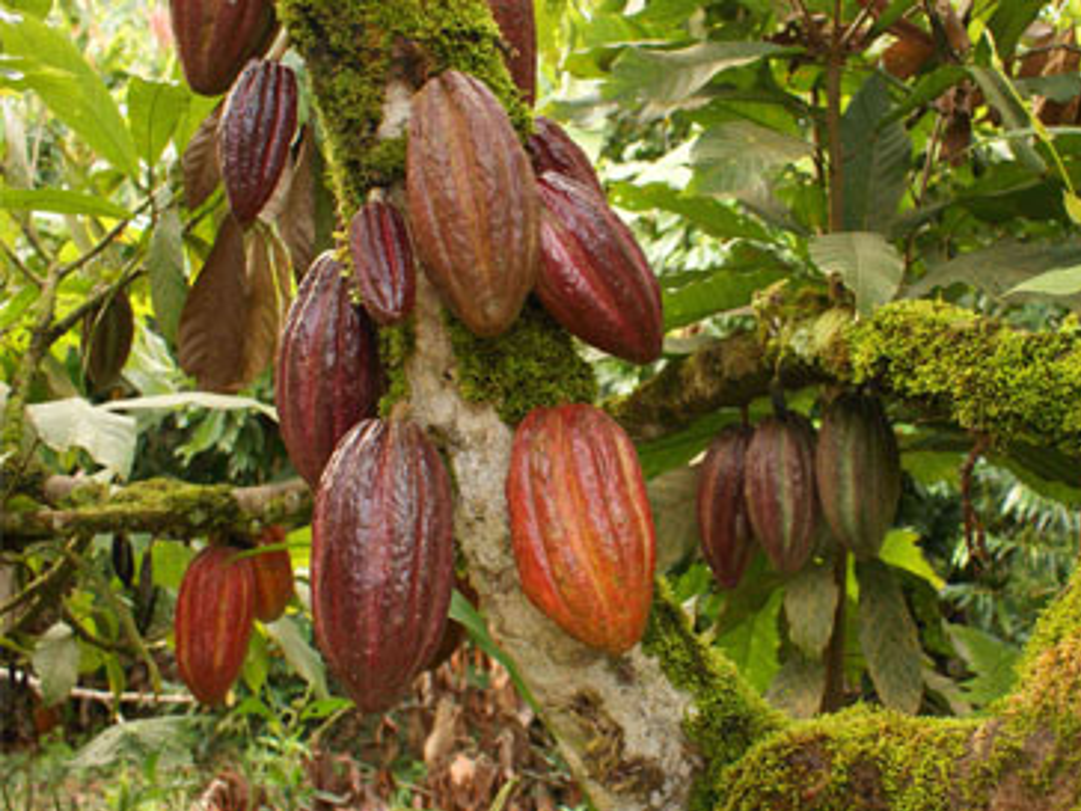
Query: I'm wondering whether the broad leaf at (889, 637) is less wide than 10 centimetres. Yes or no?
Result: yes
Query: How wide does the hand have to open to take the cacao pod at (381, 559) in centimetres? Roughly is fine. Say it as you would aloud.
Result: nine centimetres
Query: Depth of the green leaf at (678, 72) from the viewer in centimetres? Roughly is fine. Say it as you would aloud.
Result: one hundred forty-three centimetres
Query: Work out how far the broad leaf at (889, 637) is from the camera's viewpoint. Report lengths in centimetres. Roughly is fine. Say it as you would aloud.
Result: one hundred sixty centimetres
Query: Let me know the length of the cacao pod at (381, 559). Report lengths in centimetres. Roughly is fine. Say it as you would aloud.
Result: nineteen centimetres
